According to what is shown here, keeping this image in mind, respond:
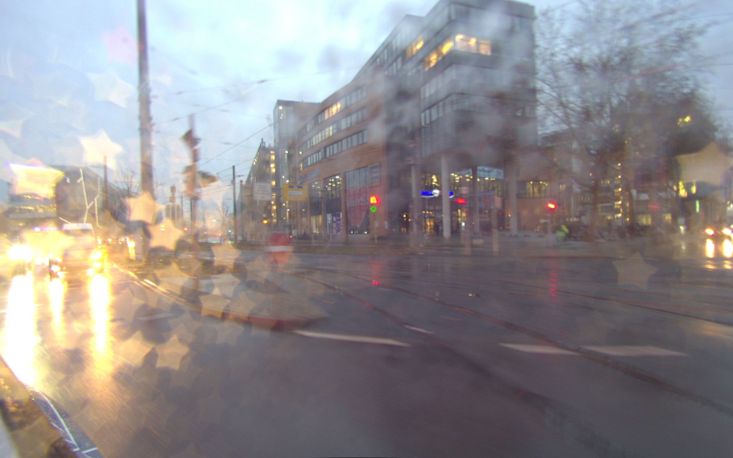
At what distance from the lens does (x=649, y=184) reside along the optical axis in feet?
93.7

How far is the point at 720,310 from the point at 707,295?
5.37 ft

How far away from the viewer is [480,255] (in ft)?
67.1

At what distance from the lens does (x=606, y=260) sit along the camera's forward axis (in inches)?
640

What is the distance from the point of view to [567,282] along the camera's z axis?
10419 millimetres

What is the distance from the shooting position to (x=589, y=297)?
27.3ft

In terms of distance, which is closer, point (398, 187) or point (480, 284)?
point (480, 284)

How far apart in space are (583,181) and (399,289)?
27.0 m

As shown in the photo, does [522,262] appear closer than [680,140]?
Yes

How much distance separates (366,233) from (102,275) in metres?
42.0

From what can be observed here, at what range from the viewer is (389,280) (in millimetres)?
11987

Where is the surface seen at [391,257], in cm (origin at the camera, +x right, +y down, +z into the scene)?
(179, 165, 2187)

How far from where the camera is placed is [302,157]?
76.4 meters

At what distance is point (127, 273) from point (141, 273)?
543 mm

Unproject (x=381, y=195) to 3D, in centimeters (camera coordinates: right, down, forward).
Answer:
(283, -422, 5203)

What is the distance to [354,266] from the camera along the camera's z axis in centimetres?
1695

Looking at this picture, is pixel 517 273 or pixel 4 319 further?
pixel 517 273

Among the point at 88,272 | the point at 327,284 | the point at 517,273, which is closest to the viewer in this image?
the point at 327,284

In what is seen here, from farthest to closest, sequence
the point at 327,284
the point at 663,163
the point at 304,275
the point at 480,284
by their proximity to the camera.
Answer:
the point at 663,163 > the point at 327,284 > the point at 480,284 > the point at 304,275

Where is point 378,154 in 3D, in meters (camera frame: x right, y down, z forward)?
(2.46, -9.70, 52.24)

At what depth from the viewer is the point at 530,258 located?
17754mm

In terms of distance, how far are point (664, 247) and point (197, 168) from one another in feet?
105

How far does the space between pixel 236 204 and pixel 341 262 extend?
3043 cm
